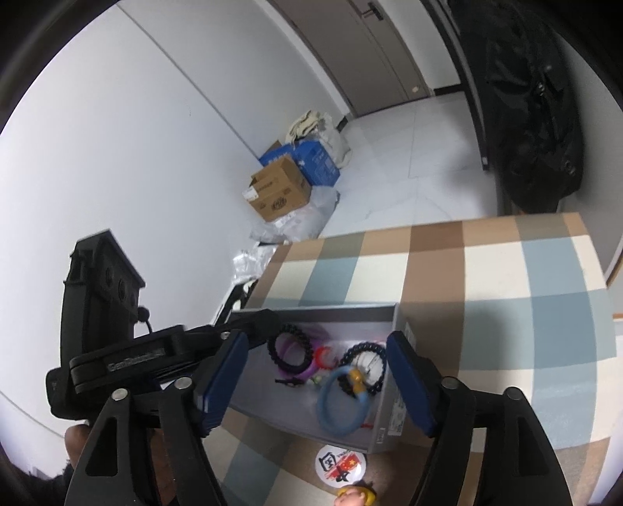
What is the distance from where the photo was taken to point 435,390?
0.067 m

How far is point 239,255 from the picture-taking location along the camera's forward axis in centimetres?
108.9

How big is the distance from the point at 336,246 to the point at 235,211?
957mm

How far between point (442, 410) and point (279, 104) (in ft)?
5.965

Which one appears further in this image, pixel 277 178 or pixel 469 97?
pixel 277 178

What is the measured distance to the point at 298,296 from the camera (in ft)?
0.983

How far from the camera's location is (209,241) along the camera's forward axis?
102.4 cm

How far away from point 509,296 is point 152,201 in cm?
111.1

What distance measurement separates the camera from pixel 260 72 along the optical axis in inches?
48.18

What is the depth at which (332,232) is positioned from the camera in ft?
3.548

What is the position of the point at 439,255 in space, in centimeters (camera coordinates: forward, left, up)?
(22.3, -12.4, 1.5)

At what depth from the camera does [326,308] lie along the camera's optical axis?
0.180m

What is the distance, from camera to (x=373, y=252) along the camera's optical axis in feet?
0.917

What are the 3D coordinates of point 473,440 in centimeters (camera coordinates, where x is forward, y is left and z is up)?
(10.8, -10.7, -11.7)

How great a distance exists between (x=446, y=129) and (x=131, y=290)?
162.3 centimetres

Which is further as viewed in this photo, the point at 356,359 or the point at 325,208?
the point at 325,208

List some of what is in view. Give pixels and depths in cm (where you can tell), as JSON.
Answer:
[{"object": "round printed badge", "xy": [342, 463], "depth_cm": 14.0}, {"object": "box", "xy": [312, 311], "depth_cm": 19.1}, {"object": "blue ring", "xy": [323, 404]}]

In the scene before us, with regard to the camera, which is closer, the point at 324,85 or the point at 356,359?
the point at 356,359
